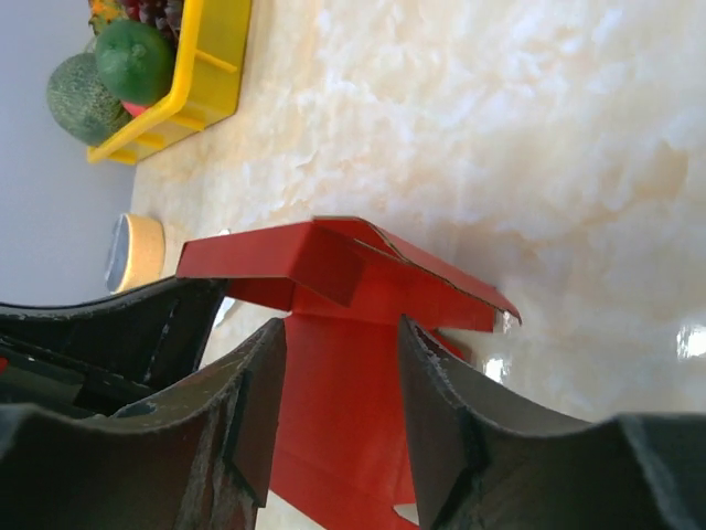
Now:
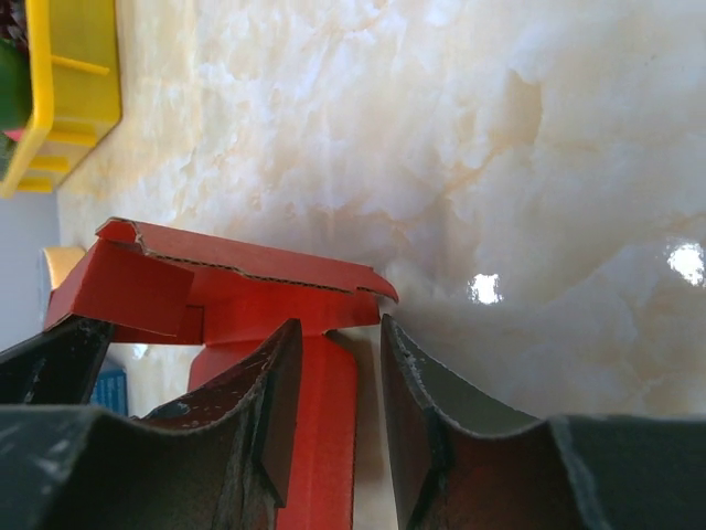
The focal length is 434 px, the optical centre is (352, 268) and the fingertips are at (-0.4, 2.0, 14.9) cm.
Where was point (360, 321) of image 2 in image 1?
[476, 326]
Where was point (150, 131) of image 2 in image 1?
[267, 129]
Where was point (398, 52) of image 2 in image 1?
[556, 107]
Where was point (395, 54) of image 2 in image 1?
[552, 109]
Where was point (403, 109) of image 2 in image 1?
[552, 154]
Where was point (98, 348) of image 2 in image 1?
[217, 298]
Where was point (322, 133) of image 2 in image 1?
[465, 159]
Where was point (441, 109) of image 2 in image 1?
[590, 159]
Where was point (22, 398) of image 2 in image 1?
[161, 329]
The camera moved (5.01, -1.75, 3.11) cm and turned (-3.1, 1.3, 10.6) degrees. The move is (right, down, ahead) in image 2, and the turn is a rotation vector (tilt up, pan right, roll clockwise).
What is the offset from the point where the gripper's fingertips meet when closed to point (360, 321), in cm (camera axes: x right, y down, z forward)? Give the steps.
Same point in image 1: (476, 326)
Lens distortion: small
Without the rotation = (476, 326) rotated by (3.1, -1.3, -10.6) degrees = (471, 280)
Shift in x = 471 - 360 = 111 px
Pixels from centre = 471 - 352 = 119 px
Depth = (focal length · move right - pixels from centre · move ahead) / shift = (434 · 5.01 - 119 · 3.11) / 111 = (2174.34 - 370.09) / 111 = 1804.25 / 111 = 16.3 cm
Right of the camera = (x - centre x) · depth / focal length = (360 - 352) · 16.3 / 434 = 0.3 cm
Down from the camera = (y - centre y) · depth / focal length = (321 - 268) · 16.3 / 434 = 2.0 cm
Offset = (right, down, depth) - fingertips = (0.3, 2.0, 16.3) - (-0.4, 2.0, 14.9) = (0.7, 0.0, 1.4) cm
Would the fingertips close on that exact spot? maybe
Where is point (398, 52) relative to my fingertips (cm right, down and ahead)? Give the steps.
Same point in image 1: (556, 107)
Lens distortion: small
Without the rotation = (556, 107) rotated by (3.1, -1.3, -10.6) degrees = (513, 47)
Shift in x = 513 - 398 = 115 px
Pixels from centre = 513 - 352 = 161 px
Depth = (focal length · move right - pixels from centre · move ahead) / shift = (434 · 5.01 - 161 · 3.11) / 115 = (2174.34 - 500.71) / 115 = 1673.63 / 115 = 14.6 cm
Right of the camera = (x - centre x) · depth / focal length = (398 - 352) · 14.6 / 434 = 1.5 cm
Down from the camera = (y - centre y) · depth / focal length = (52 - 268) · 14.6 / 434 = -7.3 cm
Offset = (right, down, depth) - fingertips = (1.5, -7.3, 14.6) - (-0.4, 2.0, 14.9) = (1.9, -9.3, -0.3) cm
Would the fingertips close on that exact spot? no
